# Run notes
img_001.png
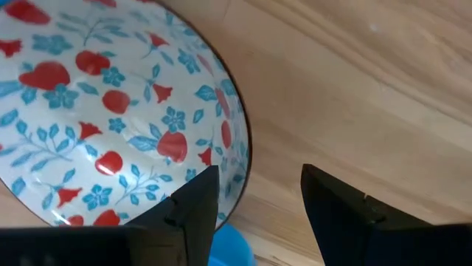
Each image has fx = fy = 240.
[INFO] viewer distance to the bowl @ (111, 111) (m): 0.136
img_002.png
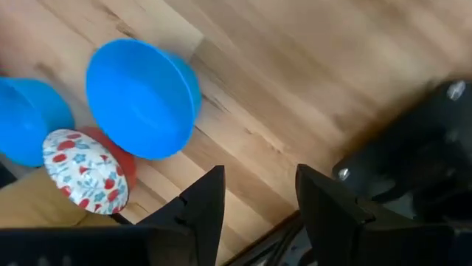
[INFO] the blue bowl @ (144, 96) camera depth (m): 0.274
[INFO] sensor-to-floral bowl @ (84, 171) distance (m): 0.264
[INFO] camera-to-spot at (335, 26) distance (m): 0.197
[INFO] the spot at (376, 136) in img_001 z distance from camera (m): 0.144
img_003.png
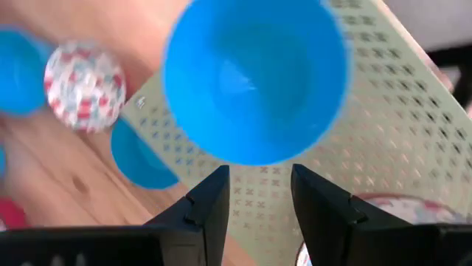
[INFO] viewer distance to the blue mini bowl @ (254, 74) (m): 0.164
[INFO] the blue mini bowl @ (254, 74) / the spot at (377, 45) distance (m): 0.099
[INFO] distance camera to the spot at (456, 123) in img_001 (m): 0.136
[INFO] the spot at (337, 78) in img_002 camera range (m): 0.213
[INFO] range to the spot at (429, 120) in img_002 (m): 0.186
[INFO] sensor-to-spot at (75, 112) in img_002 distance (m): 0.322
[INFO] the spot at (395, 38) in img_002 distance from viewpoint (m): 0.189
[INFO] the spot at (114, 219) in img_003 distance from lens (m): 0.414
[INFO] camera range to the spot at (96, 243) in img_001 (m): 0.035
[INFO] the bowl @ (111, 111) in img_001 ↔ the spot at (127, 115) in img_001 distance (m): 0.009
